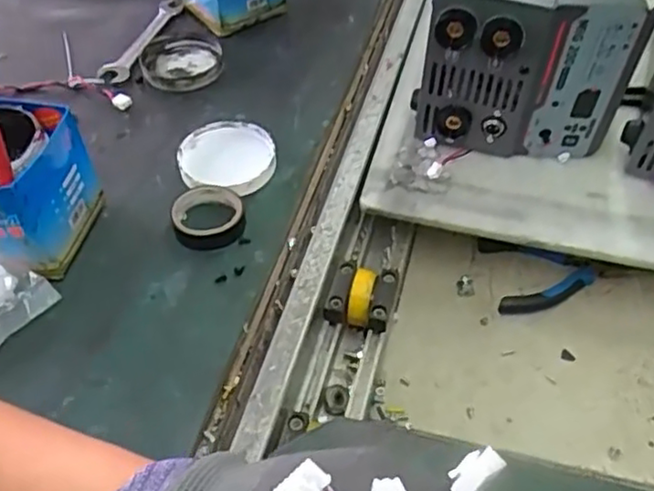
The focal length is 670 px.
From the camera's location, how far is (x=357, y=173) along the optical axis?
1.952ft

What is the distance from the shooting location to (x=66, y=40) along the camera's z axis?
0.77m

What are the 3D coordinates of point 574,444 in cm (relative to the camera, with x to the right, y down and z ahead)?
(19.0, 15.3, 51.2)

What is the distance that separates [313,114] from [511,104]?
18.9 cm

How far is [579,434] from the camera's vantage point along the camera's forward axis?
517mm

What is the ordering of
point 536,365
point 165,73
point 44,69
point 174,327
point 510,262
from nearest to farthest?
point 174,327 < point 536,365 < point 510,262 < point 165,73 < point 44,69

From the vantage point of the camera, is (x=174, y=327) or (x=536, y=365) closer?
(x=174, y=327)

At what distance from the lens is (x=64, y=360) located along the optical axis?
483mm

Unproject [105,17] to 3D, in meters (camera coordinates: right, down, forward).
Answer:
(-0.256, -0.262, 0.767)

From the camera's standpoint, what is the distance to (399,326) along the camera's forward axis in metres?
0.58

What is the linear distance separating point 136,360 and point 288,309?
0.12 metres

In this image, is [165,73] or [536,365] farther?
[165,73]

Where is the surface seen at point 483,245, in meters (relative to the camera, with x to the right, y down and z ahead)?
(0.149, 0.000, 0.632)

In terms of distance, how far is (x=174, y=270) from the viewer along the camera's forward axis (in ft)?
1.75

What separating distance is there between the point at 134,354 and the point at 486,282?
1.039ft

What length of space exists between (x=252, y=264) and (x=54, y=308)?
15.4 centimetres

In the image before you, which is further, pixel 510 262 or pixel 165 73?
pixel 165 73

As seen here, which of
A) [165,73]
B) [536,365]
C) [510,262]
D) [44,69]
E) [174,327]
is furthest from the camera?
[44,69]

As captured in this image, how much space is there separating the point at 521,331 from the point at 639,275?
0.13 m

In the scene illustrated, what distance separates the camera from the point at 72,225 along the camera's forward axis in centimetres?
52.7

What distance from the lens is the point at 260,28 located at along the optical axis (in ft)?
2.49

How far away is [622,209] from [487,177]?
0.386 ft

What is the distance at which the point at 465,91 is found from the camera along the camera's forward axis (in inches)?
22.78
